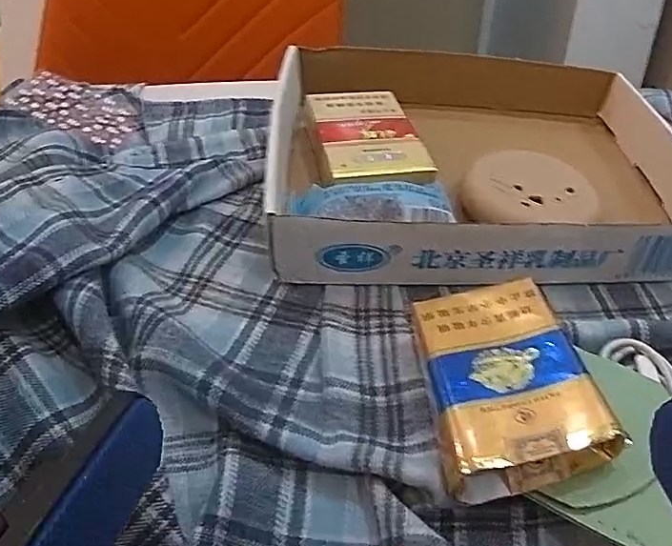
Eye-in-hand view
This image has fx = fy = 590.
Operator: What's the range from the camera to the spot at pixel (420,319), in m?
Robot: 0.22
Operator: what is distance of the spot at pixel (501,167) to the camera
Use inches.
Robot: 12
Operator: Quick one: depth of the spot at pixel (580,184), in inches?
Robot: 12
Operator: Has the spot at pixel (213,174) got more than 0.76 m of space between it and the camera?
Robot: no
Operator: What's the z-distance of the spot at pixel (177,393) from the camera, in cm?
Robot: 21
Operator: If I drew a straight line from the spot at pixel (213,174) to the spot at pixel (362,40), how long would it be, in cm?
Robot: 81
